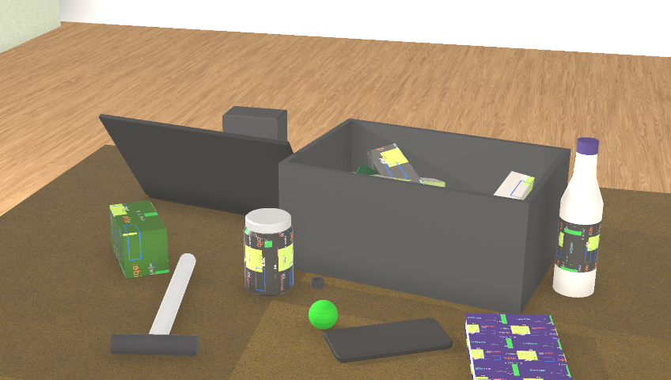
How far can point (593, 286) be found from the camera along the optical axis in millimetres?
1478

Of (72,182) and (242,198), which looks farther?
(72,182)

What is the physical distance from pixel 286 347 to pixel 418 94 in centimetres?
371.8

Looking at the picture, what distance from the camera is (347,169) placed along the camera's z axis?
67.97 inches

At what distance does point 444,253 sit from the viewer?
1.433 metres

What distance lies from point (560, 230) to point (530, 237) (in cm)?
8.1

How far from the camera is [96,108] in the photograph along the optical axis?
15.355ft

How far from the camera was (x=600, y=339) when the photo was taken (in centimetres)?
135.4

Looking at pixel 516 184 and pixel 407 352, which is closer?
pixel 407 352

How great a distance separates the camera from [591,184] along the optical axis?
4.666 feet

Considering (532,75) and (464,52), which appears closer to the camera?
(532,75)

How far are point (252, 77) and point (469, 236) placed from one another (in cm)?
392.6

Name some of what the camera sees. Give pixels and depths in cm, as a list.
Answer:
- phone [387,340]: 133.1 cm
- box [138,239]: 150.1 cm

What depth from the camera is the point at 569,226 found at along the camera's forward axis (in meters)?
1.440

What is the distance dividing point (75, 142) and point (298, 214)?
287.5 cm

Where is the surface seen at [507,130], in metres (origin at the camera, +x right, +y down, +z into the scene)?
(0.754, -0.262, 4.409)

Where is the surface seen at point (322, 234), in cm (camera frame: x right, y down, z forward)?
(-2.0, 6.7, 150.9)

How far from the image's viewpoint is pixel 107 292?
1473 mm
